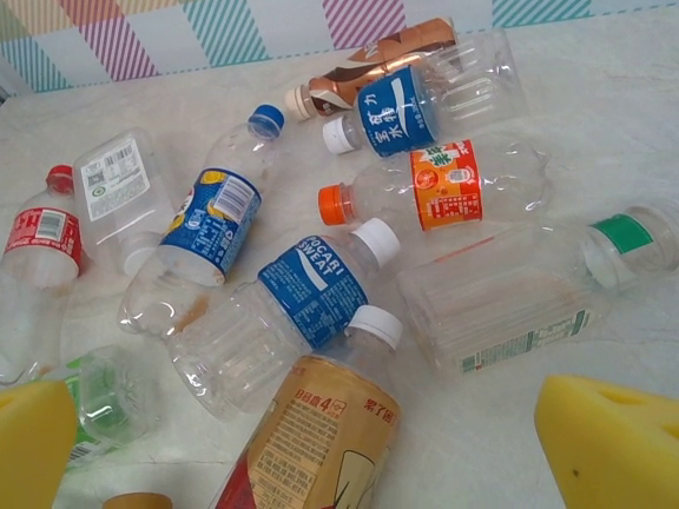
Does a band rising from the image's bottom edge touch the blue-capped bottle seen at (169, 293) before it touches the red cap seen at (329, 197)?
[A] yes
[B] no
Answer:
[A] yes
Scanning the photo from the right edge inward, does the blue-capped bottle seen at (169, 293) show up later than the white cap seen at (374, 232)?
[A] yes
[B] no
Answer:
[A] yes
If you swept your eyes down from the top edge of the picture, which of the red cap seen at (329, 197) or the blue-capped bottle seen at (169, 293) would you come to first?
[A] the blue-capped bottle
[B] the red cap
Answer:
[B] the red cap
